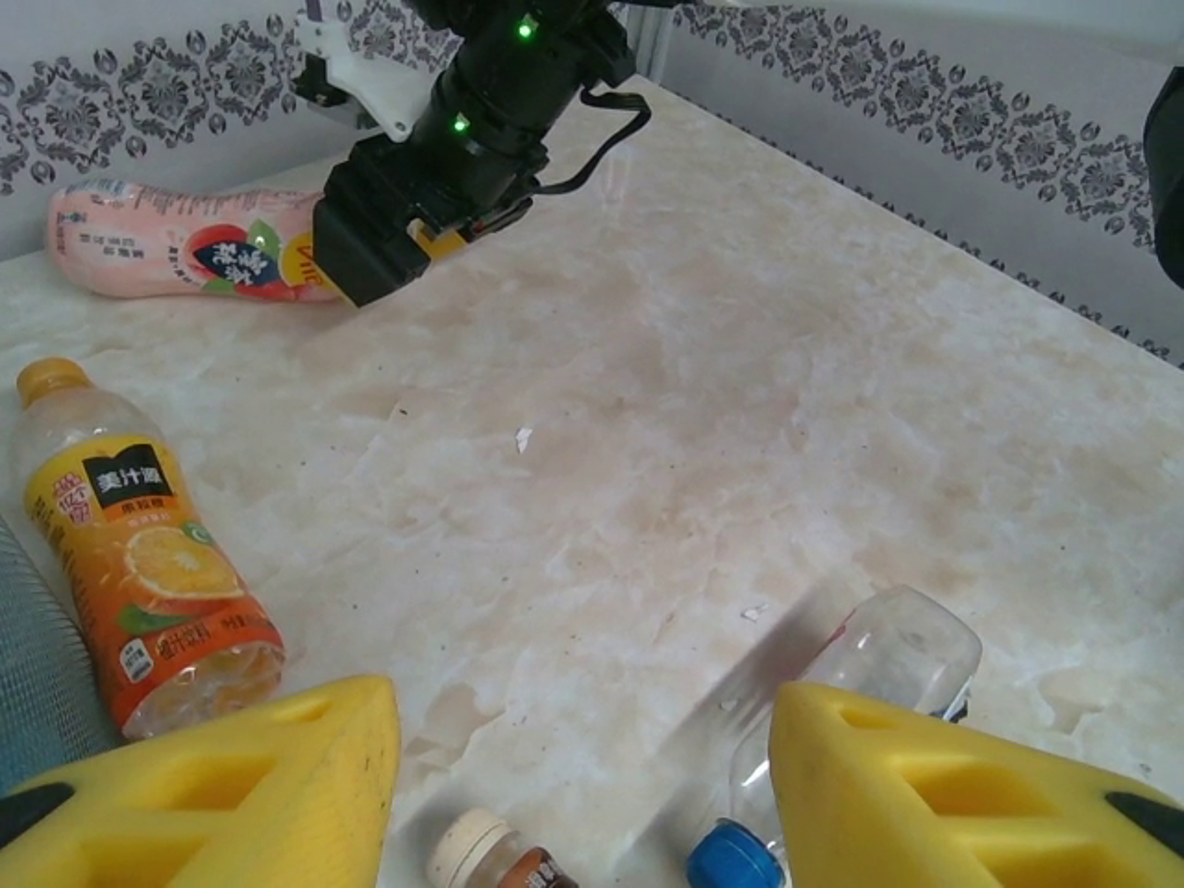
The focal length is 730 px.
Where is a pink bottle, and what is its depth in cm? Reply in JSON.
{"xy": [169, 237], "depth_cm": 42.6}
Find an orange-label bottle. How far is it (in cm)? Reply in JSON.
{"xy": [145, 563], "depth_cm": 28.4}
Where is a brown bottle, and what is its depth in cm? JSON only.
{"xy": [474, 855], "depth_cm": 25.9}
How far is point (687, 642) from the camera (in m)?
0.358
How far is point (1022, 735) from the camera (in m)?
0.349
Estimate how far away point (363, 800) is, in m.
0.081
